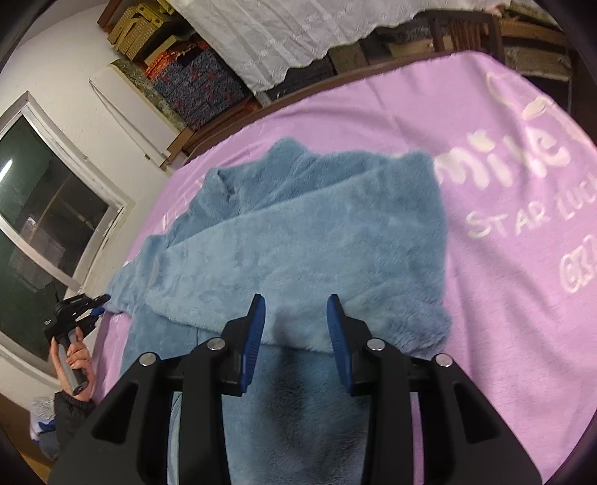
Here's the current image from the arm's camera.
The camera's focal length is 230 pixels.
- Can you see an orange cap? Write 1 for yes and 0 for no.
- 0
